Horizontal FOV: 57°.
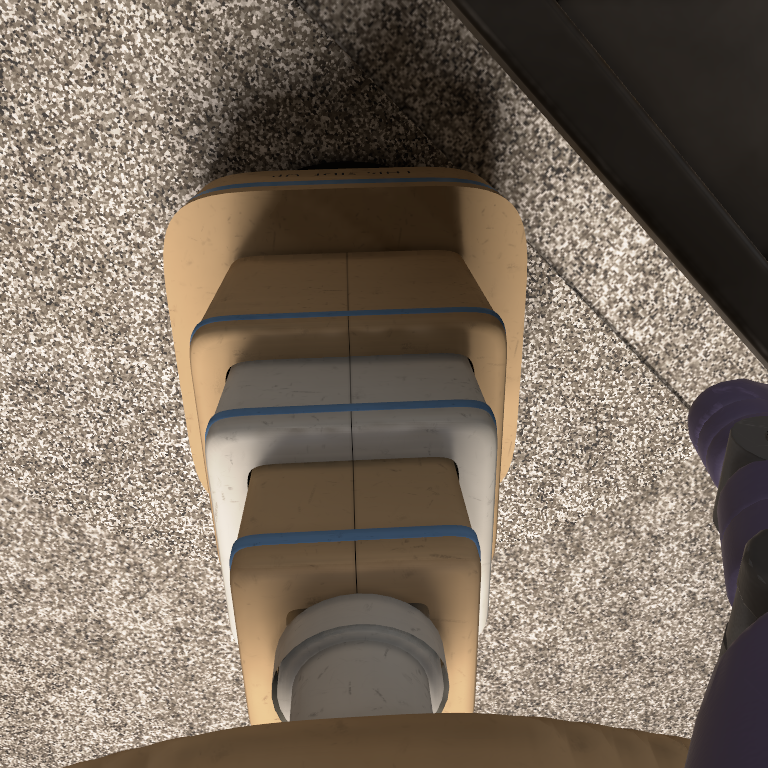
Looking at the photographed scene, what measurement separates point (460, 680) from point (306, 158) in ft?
2.710

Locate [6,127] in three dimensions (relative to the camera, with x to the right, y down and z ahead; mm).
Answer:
(-566, -385, 1065)

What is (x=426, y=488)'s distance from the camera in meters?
0.575

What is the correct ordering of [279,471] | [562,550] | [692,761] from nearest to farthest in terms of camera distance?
1. [692,761]
2. [279,471]
3. [562,550]

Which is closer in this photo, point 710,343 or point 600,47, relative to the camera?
point 600,47

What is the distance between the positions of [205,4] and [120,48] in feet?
0.459

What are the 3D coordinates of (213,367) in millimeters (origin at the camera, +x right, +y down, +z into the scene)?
(-174, -17, 724)

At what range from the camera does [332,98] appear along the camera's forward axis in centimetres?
107.2

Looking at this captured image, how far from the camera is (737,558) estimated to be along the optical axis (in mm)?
95

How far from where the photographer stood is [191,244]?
95.5 cm

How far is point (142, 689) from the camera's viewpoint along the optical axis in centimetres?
155.7

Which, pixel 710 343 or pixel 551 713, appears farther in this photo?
pixel 551 713

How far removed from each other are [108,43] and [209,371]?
1.987 ft

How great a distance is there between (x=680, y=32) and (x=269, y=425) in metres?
0.414

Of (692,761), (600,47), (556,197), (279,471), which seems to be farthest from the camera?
(556,197)

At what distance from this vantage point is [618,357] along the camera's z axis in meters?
1.279

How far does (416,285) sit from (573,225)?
47.6 cm

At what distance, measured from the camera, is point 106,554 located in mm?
1401

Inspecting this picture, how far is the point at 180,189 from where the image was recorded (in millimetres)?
1116

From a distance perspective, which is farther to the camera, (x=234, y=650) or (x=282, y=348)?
(x=234, y=650)

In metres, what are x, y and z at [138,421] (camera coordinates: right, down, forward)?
(-0.443, 0.068, 1.282)

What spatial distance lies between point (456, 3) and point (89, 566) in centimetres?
138.1

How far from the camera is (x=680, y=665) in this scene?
1.613 metres
